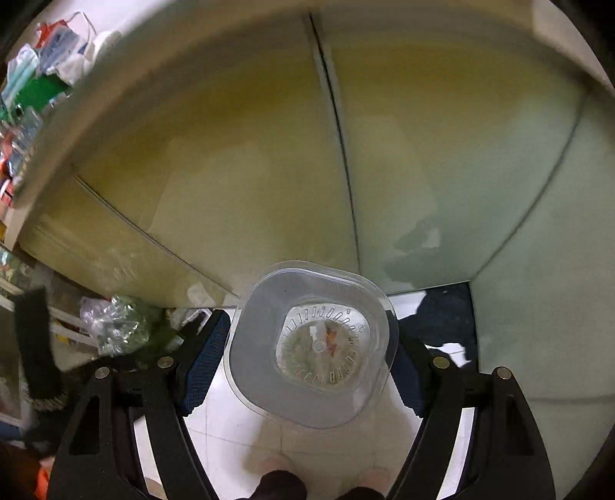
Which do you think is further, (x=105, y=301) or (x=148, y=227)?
(x=105, y=301)

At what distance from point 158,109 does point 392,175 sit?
216mm

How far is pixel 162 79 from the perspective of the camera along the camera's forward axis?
0.107m

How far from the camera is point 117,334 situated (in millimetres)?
567

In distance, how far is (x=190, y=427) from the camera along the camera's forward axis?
1.946ft

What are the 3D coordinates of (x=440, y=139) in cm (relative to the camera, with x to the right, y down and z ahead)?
(12.0, -9.9, 15.9)

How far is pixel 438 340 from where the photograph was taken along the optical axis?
0.536 meters

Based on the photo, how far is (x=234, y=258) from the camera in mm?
374

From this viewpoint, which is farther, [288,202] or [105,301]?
[105,301]

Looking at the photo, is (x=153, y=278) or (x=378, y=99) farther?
(x=153, y=278)

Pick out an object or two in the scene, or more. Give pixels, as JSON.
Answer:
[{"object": "clear plastic container", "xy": [311, 346]}]

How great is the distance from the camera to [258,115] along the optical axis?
5.99 inches

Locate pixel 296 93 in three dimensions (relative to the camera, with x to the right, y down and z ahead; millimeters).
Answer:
(-3, -111, 136)

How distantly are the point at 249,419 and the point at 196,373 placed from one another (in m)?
0.690

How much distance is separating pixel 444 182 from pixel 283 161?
0.168m

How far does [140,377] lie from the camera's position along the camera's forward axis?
61 millimetres

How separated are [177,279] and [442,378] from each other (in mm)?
527

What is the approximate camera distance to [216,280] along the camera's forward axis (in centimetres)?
47.0
